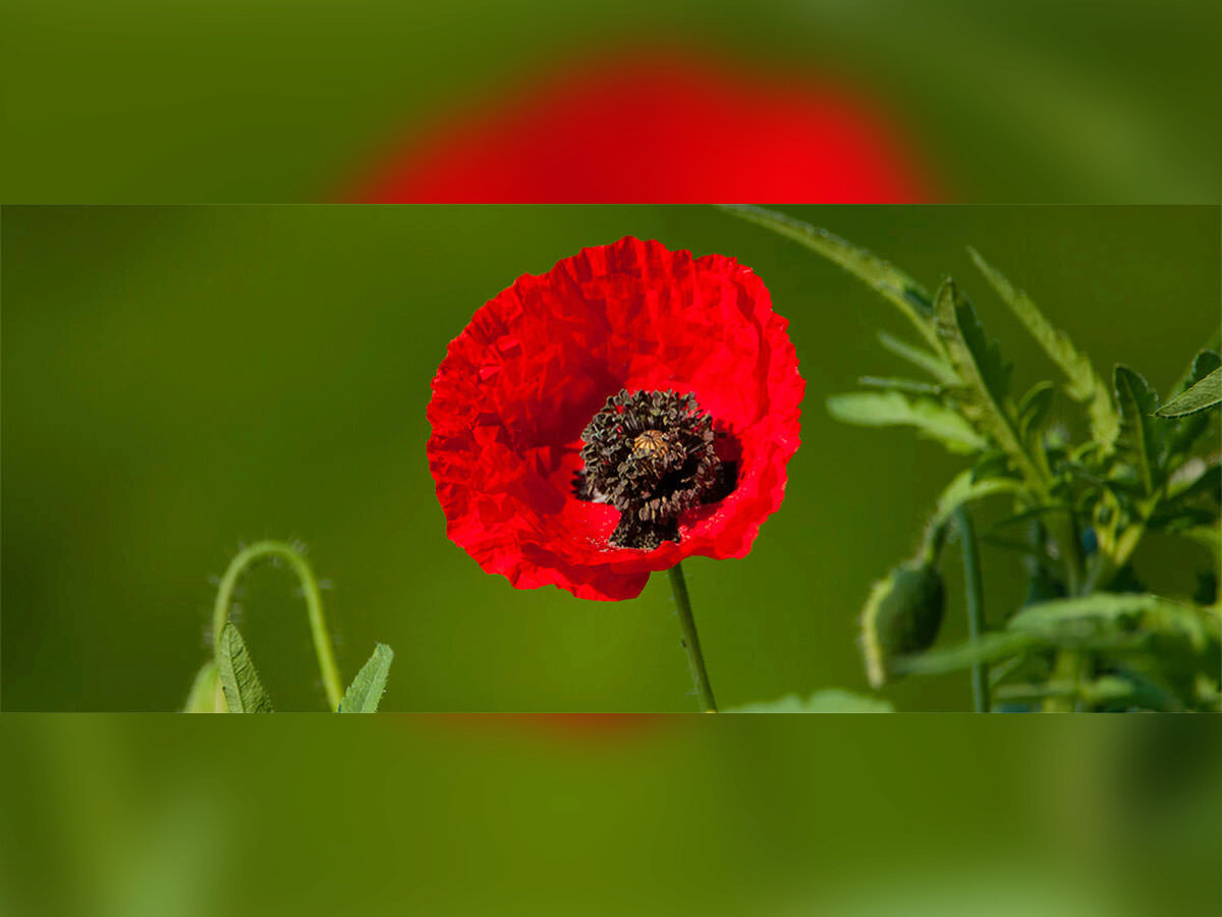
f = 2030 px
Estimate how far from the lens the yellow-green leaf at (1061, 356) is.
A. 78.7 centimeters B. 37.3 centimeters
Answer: B
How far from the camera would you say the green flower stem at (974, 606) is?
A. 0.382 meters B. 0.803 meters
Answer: A
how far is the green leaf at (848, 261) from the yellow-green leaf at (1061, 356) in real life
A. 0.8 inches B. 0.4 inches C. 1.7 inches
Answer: C
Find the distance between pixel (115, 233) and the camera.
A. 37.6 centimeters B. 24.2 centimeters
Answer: A
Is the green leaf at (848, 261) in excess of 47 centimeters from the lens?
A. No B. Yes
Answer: A
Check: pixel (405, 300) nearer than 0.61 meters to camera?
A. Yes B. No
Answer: A
